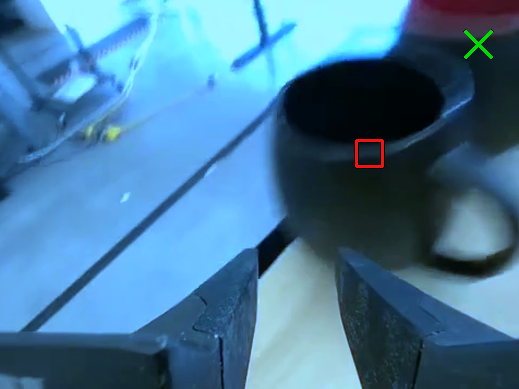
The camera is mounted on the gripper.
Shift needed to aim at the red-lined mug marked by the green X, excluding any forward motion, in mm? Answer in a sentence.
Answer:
105 mm to the right and 70 mm up should do it.
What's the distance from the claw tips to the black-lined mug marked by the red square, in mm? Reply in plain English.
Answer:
Around 59 mm to the black-lined mug marked by the red square.
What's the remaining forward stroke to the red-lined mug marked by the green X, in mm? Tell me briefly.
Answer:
109 mm more.
